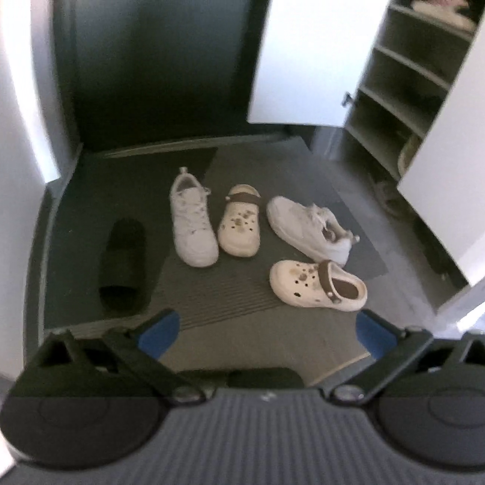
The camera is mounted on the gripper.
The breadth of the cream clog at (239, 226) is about 4 inches.
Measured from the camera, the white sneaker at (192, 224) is 26 inches away.
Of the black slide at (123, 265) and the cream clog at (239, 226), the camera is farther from the cream clog.
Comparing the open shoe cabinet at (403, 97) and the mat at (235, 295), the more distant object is the open shoe cabinet.
